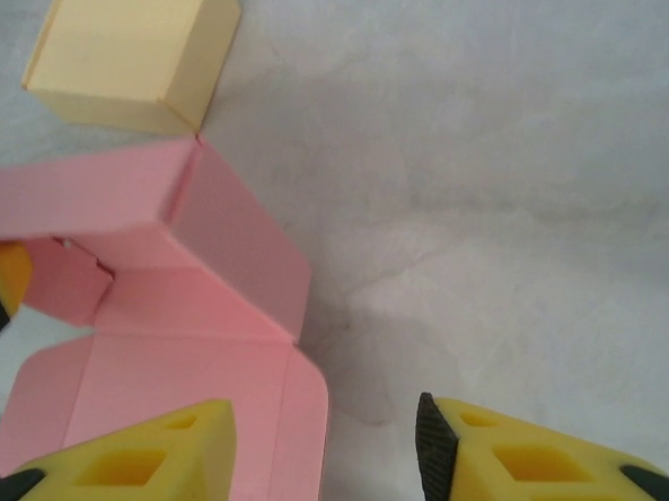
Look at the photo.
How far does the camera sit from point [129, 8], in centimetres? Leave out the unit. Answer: 31.8
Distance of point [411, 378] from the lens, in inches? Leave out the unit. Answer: 9.3
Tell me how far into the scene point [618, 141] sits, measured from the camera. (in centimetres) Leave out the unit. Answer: 22.9
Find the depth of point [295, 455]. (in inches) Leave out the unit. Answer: 7.5
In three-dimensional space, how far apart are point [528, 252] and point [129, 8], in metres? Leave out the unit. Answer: 0.319
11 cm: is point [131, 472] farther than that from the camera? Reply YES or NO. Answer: NO
